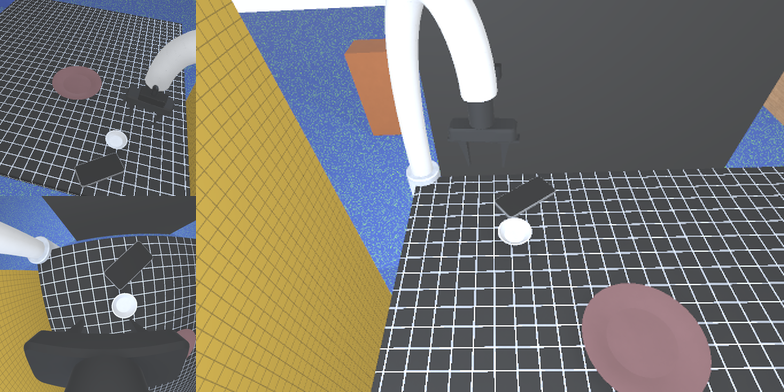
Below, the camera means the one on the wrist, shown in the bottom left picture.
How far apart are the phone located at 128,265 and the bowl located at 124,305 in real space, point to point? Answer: 0.120 meters
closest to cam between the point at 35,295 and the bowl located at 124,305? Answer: The bowl located at 124,305
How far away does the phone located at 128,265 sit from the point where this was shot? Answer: 0.312 meters
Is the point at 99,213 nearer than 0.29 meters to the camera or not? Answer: No
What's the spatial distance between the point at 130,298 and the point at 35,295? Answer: 0.625 meters
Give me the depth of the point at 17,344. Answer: 0.421 meters
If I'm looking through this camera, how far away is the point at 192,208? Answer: 0.412 meters
